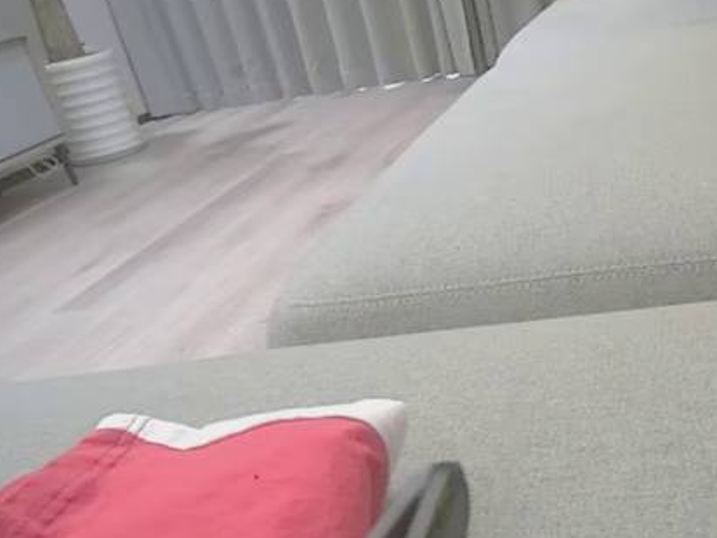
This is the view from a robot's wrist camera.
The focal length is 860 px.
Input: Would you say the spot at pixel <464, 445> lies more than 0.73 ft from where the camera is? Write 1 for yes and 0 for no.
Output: 1
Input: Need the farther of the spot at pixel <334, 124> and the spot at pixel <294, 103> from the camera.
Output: the spot at pixel <294, 103>
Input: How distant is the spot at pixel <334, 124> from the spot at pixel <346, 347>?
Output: 9.7 ft
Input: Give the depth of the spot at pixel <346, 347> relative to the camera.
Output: 1.9 ft
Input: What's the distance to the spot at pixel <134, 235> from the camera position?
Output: 8.5 ft
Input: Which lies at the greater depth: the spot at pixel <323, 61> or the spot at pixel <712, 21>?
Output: the spot at pixel <323, 61>
